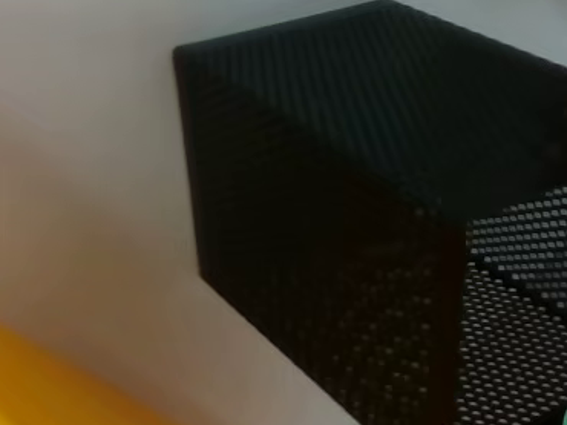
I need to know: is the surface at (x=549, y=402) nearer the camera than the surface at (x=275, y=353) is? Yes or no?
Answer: yes
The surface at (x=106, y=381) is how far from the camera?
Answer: about 273 millimeters
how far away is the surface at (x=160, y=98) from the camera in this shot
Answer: about 245 millimeters
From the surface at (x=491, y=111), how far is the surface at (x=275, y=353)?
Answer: about 135 millimeters
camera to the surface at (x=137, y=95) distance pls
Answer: about 241 millimeters
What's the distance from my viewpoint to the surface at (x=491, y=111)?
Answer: about 202 millimeters
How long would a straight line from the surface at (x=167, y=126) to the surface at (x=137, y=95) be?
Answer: about 13 millimeters
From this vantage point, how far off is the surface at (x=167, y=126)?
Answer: about 250 millimeters
